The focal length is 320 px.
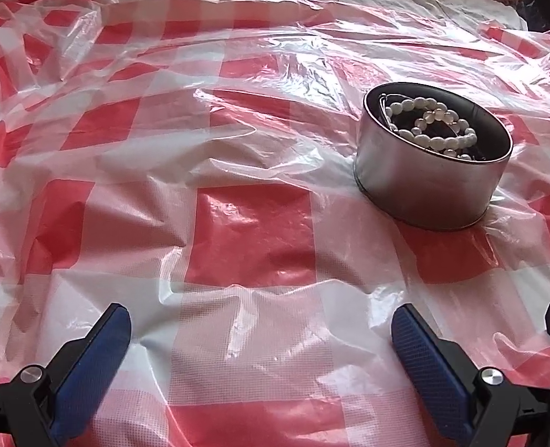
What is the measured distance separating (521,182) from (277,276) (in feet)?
0.634

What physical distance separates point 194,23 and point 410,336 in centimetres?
52.6

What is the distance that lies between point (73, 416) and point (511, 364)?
0.527 feet

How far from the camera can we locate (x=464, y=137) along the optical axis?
0.548 feet

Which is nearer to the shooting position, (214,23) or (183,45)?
(183,45)

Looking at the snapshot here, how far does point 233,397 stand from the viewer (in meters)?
0.095

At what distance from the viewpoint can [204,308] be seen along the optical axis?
12.5cm

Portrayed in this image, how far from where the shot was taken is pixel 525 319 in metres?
0.118

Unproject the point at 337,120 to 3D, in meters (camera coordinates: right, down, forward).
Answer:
(0.047, -0.076, 0.229)

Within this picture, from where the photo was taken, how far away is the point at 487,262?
0.147 metres

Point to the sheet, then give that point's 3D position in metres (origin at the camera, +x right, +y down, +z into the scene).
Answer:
(251,242), at (-0.011, 0.009, 0.149)

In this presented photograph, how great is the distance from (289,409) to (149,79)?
0.269 m

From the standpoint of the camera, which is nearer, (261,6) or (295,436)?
(295,436)

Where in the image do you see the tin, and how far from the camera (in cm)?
(432, 179), 15.1 cm

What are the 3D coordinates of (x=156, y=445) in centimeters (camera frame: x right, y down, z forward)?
(-3.5, 6.7, 7.6)

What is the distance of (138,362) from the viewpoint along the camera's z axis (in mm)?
102

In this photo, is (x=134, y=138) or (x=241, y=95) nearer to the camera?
(x=134, y=138)

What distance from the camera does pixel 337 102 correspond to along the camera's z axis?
0.805 ft

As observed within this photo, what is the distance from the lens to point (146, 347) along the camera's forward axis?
0.108 meters
